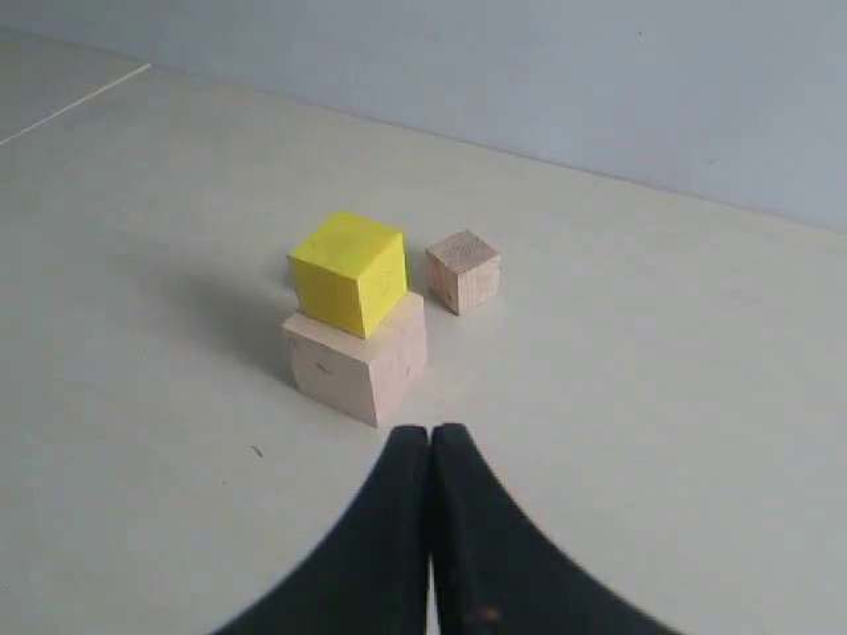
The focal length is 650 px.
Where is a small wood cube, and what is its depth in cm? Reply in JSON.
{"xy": [463, 261], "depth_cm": 58.2}
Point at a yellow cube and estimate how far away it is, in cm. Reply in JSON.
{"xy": [348, 267], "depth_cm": 44.4}
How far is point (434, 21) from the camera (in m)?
0.753
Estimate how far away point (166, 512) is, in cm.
47.1
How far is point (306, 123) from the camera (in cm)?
88.7
